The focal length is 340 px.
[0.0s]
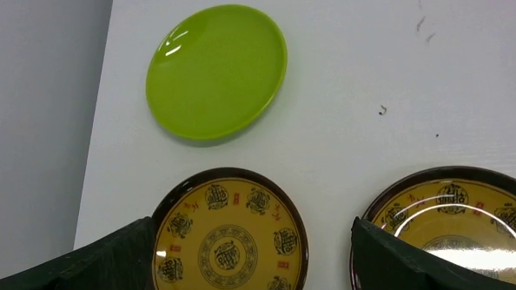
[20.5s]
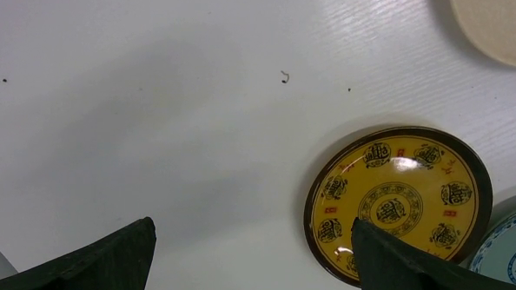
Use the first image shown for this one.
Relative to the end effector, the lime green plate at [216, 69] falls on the left.
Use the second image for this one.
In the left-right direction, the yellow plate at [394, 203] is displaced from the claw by 11.5 centimeters right.
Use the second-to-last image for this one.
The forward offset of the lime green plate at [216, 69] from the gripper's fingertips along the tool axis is 23.4 centimeters.
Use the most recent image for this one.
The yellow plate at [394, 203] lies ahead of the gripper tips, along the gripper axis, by 9.0 centimeters.
